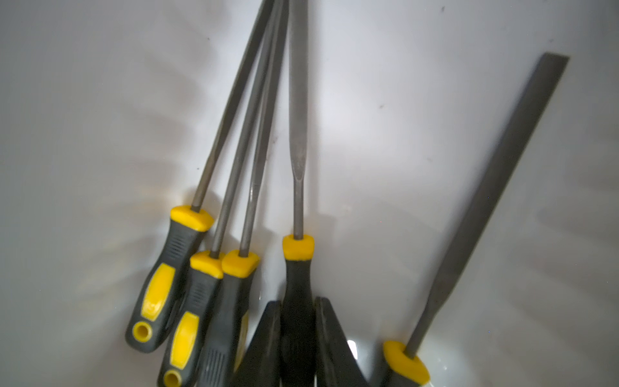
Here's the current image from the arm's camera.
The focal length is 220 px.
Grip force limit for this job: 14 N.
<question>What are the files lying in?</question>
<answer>A white container</answer>
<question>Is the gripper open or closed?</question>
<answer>The gripper is closed around a handle.</answer>
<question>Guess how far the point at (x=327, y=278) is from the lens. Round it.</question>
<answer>Approximately 9 cm.</answer>
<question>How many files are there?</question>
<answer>There are five files.</answer>
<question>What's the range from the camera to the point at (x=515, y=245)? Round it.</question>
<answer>Approximately 8 cm.</answer>
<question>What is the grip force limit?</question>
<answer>14 N</answer>
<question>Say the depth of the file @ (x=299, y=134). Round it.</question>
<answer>Approximately 8 cm.</answer>
